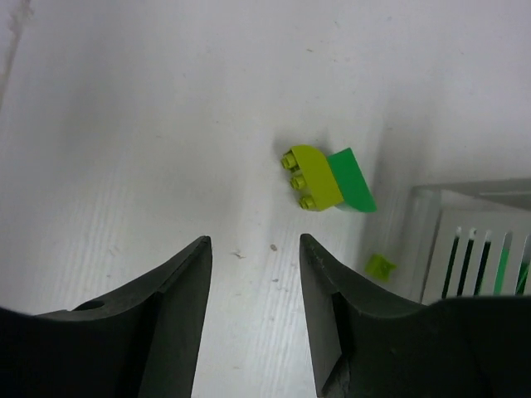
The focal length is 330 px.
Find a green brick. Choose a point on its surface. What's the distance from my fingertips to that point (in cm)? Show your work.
Where the fingertips would meet: at (255, 243), depth ≈ 14.9 cm
Green brick: at (349, 177), depth ≈ 22.3 cm
Ahead = object depth − fingertip depth = 22.3 − 14.9 = 7.4 cm
Right of the fingertips ≈ 6.1 cm
Down from the fingertips ≈ -3.5 cm
Total distance = √(ahead² + right² + down²) = √(7.4² + 6.1² + (-3.5)²) = 10.2 cm
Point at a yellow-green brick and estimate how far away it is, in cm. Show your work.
Position in the image: (314, 177)
Edge pixels: (297, 145), (325, 208)
Span in pixels = √((325 − 297)² + (208 − 145)²) = 69 px
True span ≈ 4.6 cm
Depth = focal length × true span ÷ span in pixels = 330 × 4.6 ÷ 69 = 22.0 cm
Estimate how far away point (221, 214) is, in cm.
24.1
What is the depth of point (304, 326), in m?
0.249
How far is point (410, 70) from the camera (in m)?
0.264
